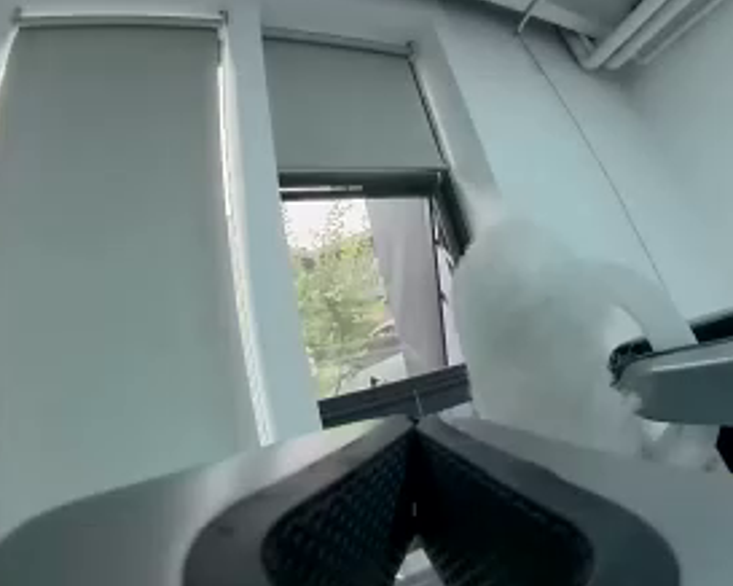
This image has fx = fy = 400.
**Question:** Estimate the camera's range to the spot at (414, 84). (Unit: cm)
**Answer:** 153.5 cm

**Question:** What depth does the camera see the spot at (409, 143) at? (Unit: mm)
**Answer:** 1436 mm

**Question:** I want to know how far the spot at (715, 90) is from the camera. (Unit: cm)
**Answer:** 153.9 cm

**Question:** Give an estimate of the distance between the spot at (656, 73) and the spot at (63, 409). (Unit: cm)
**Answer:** 301.0 cm

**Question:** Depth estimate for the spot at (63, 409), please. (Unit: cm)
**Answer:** 85.1 cm

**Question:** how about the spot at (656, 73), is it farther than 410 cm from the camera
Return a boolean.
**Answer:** false

